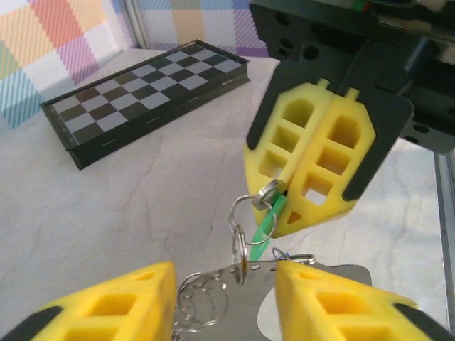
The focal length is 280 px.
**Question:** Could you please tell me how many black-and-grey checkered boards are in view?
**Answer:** Just one

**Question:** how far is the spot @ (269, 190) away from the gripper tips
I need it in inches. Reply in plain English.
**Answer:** The spot @ (269, 190) is 1.5 inches away.

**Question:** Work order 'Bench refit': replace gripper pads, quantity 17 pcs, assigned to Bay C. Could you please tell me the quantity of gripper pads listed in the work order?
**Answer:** The work order lists 17 pcs of gripper pads.

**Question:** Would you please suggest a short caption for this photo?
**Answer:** Robot grippers handling metal rings

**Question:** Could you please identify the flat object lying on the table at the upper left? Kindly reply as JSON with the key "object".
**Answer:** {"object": "chessboard"}

